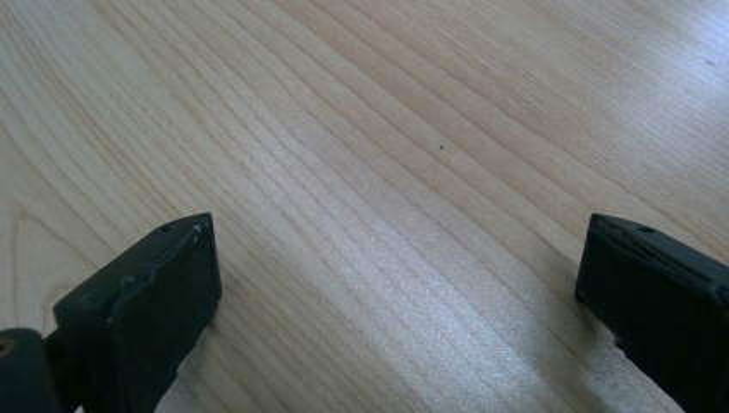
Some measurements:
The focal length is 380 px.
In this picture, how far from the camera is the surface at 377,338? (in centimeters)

9.3 centimeters

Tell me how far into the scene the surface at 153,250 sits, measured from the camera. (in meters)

0.067 meters

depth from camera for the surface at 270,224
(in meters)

0.107 meters

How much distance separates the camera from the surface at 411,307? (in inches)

3.8 inches

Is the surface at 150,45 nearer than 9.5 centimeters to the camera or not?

no

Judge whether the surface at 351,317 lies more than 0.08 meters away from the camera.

yes

